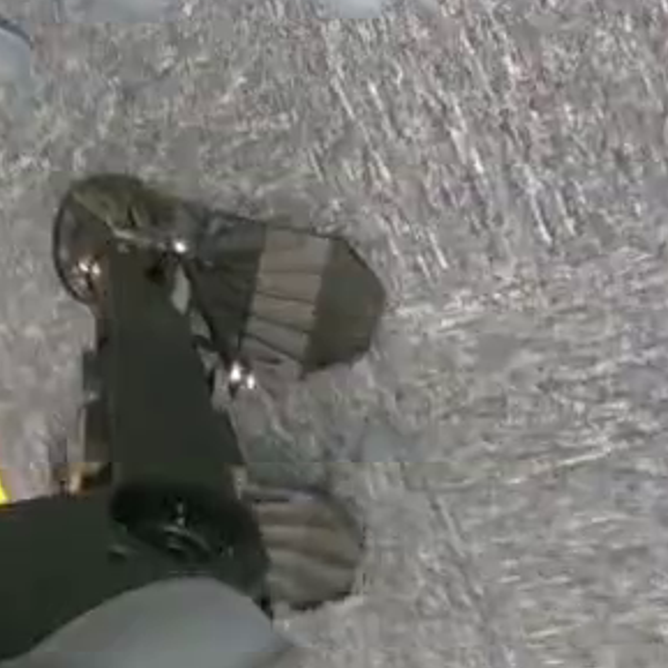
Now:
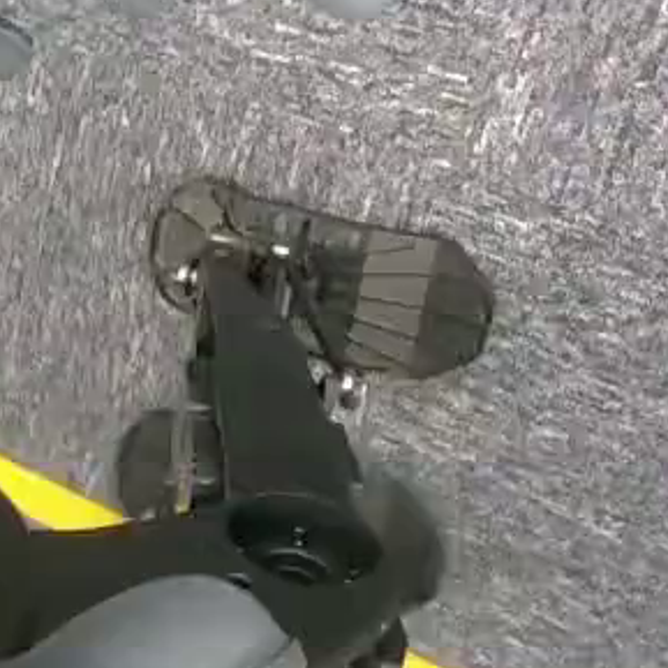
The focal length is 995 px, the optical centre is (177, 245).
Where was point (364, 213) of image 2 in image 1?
[260, 211]
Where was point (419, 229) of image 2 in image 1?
[312, 228]
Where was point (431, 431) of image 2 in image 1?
[323, 420]
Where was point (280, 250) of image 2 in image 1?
[180, 246]
